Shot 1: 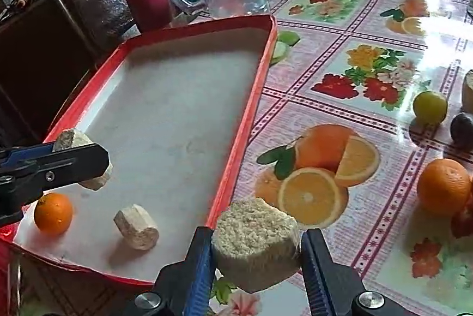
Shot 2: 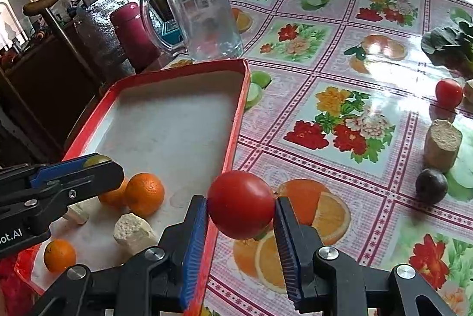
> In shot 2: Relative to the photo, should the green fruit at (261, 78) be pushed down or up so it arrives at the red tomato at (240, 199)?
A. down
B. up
A. down
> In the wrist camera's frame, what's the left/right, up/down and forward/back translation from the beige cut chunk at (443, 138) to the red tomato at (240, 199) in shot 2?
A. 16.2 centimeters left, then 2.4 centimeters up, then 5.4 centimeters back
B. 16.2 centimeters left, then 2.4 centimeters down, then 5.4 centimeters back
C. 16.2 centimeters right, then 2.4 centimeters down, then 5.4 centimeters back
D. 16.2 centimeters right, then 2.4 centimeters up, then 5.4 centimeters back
B. 16.2 centimeters left, then 2.4 centimeters down, then 5.4 centimeters back
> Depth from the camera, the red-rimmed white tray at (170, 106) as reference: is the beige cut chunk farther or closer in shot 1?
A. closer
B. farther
A. closer
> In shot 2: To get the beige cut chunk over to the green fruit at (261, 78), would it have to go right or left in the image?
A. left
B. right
A. left
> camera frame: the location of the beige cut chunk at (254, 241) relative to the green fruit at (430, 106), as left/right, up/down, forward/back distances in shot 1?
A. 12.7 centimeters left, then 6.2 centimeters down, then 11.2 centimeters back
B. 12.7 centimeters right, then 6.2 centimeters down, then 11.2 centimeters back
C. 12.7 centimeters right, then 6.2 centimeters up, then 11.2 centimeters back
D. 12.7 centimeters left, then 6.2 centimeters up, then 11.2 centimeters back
A. 12.7 centimeters left, then 6.2 centimeters down, then 11.2 centimeters back
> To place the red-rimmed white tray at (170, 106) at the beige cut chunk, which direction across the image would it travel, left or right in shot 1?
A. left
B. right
B. right
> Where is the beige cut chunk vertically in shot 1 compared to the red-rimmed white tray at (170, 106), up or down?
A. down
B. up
A. down
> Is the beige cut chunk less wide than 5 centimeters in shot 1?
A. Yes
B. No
A. Yes
